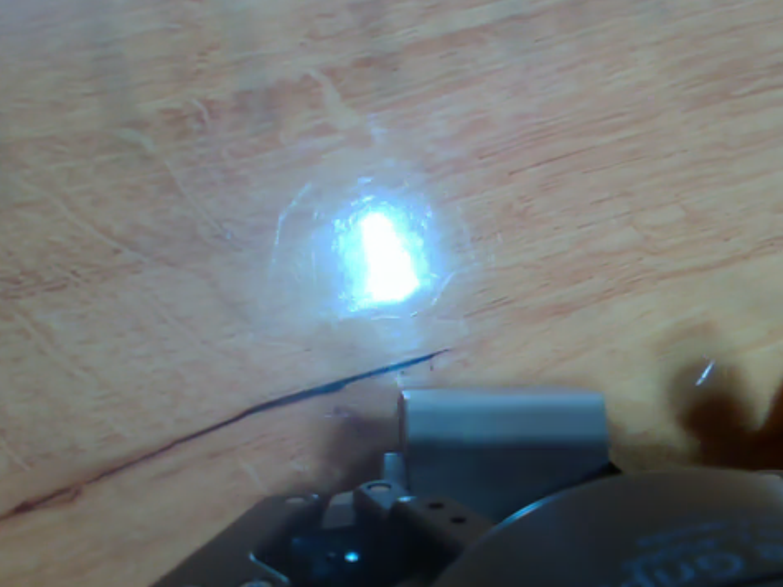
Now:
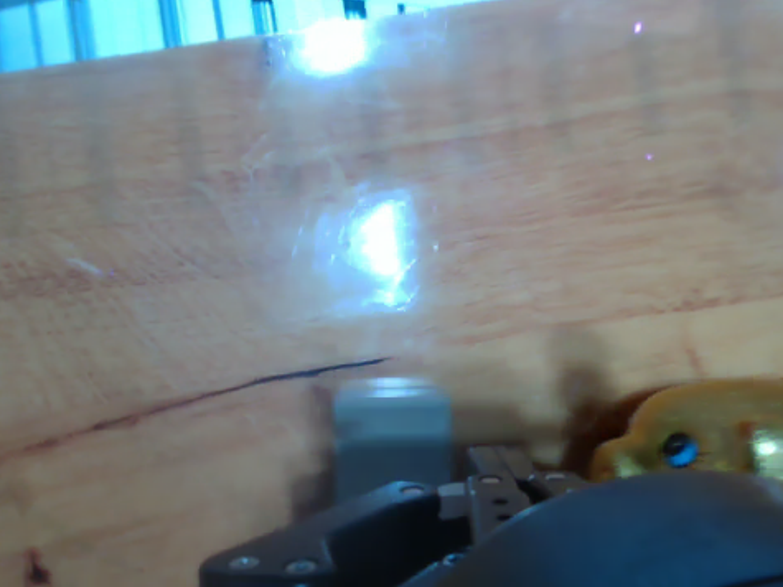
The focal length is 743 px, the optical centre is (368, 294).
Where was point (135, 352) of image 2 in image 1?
[64, 389]
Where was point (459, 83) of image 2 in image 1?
out of view
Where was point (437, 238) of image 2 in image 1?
[487, 168]
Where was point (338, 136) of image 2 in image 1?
[325, 38]
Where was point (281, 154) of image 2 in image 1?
[245, 75]
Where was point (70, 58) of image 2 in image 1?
out of view
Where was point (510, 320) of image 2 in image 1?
[612, 274]
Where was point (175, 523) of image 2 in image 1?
out of view
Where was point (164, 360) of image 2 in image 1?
[107, 396]
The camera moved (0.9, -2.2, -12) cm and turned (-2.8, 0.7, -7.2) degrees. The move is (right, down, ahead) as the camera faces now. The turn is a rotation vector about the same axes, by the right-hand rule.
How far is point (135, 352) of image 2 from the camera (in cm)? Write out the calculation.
In image 1: (64, 389)
Lens distortion: small
Without the rotation = (64, 389) rotated by (2.8, -0.7, 7.2) degrees = (47, 313)
Parallax in x = 47 - 135 = -88 px
Pixels from centre = 47 - 368 = -321 px
Depth = (focal length × move right - pixels from centre × move ahead) / parallax = (743 × 0.9 - (-321) × (-12)) / (-88) = (668.7 - 3852) / (-88) = -3183.3 / (-88) = 36.2 cm
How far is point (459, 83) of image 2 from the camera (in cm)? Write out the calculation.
In image 1: out of view, so can't triangulate
Estimated depth ≈ 37.1 cm
